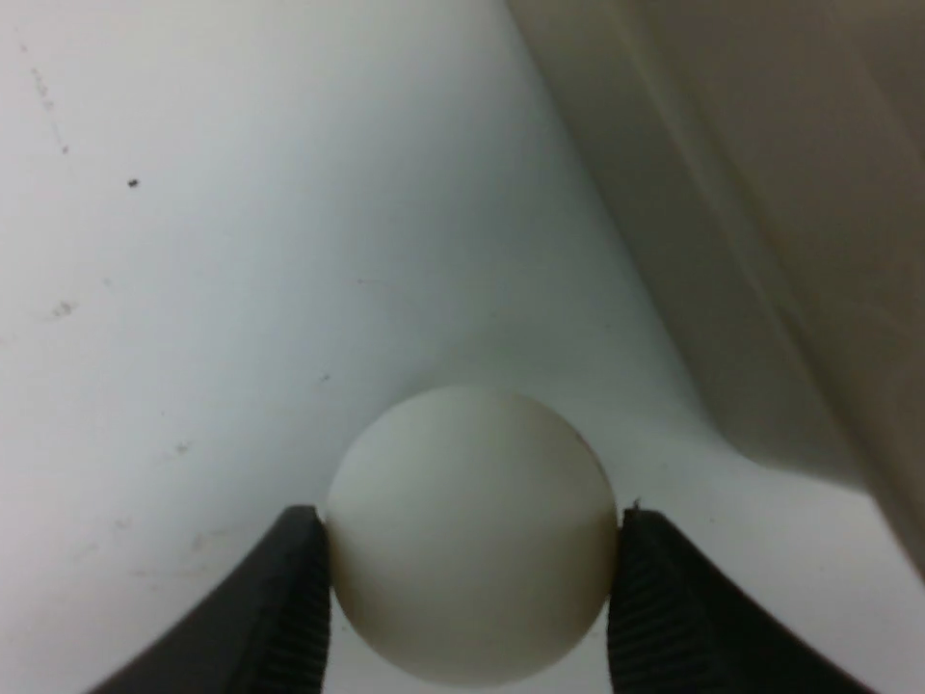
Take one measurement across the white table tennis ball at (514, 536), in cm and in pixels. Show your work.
Physical size ~ 3.6 cm
Edges: (330, 536), (616, 536)
Size in the image = 616 - 330 = 286 px
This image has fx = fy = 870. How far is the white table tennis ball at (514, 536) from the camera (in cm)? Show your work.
Distance from the camera = focal length * physical size / size in the image = 870 * 3.6 / 286 = 11.0 cm
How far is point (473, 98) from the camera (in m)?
0.16
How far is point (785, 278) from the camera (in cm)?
6.0
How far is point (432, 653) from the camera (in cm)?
10.6
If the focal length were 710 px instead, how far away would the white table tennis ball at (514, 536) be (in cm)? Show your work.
Distance from the camera = focal length * physical size / size in the image = 710 * 3.6 / 286 = 8.9 cm
